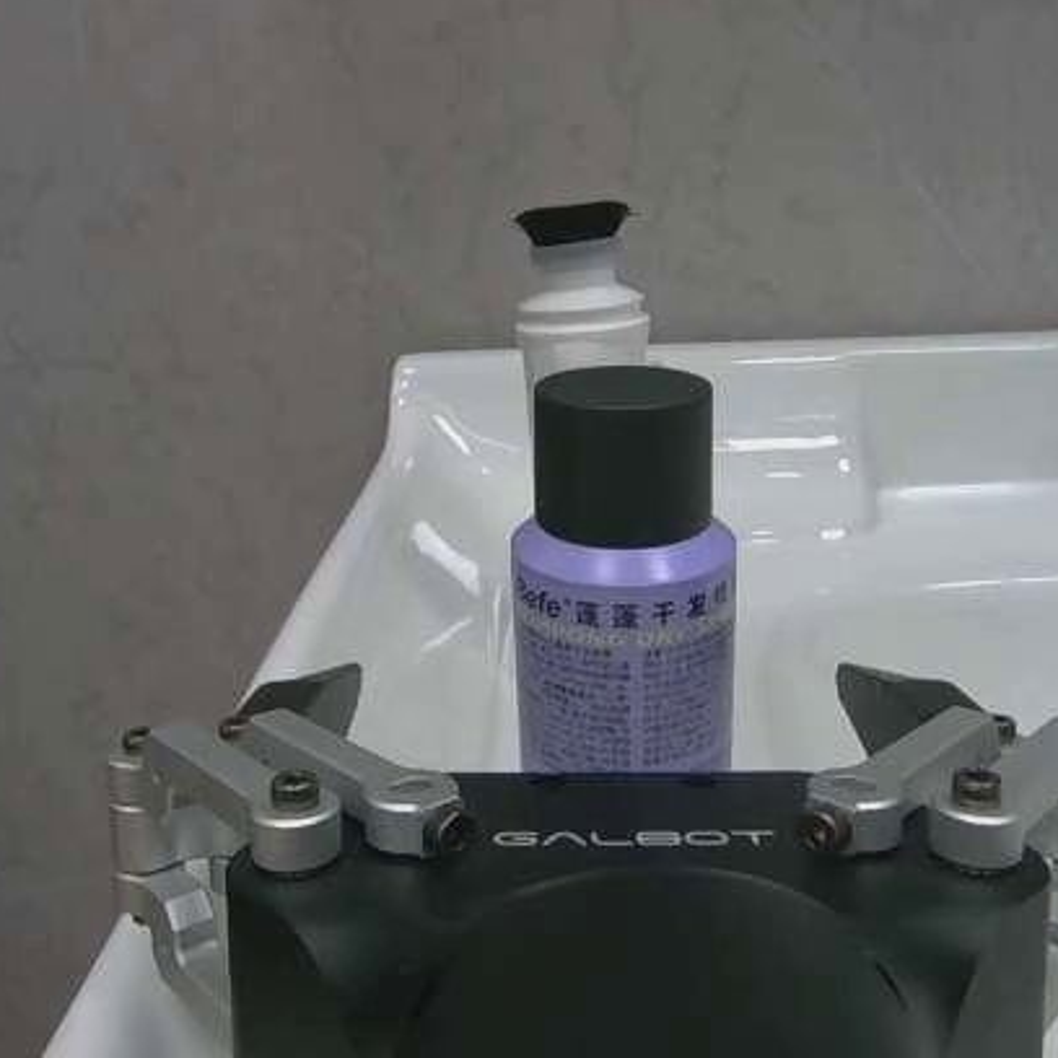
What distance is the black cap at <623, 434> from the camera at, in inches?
Roughly 7.0 in.
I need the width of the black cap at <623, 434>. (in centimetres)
3.2 cm
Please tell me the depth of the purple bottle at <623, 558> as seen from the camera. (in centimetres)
It's roughly 18.1 cm from the lens.
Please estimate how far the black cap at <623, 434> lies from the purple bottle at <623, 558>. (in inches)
They're about 0.9 in apart.
